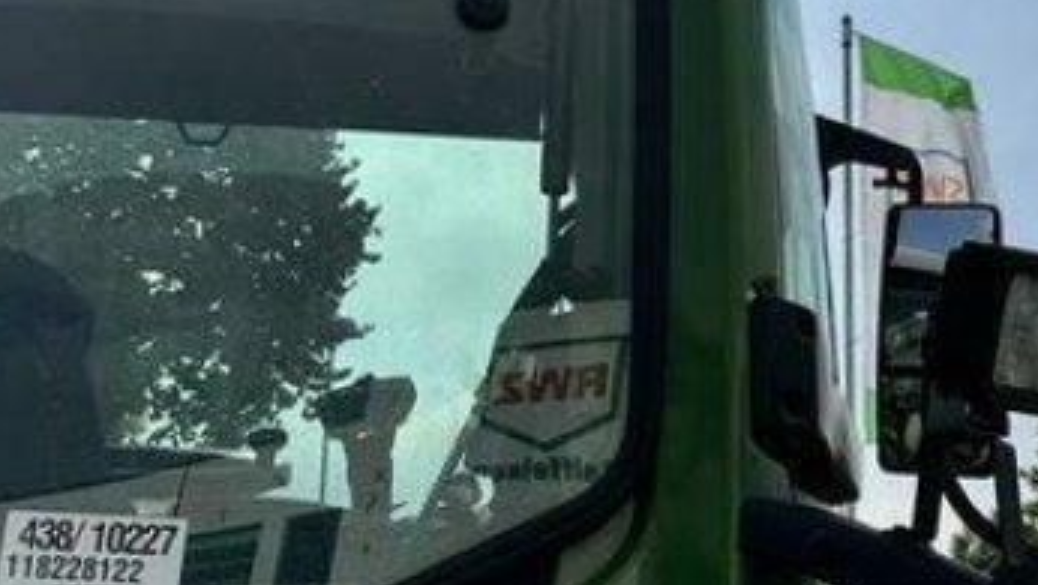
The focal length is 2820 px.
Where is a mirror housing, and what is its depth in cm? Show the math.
Position in the image: (916, 316)
Endpoints: (889, 472), (940, 205)
Size in pixels = √((940 − 889)² + (472 − 205)²) = 272 px
Real size ≈ 40.3 cm
Distance from the camera = focal length × real size ÷ size in pixels = 2820 × 40.3 ÷ 272 = 417.8 cm
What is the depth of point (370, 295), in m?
3.582
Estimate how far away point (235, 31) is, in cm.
382.6
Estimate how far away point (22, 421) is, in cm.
354.7
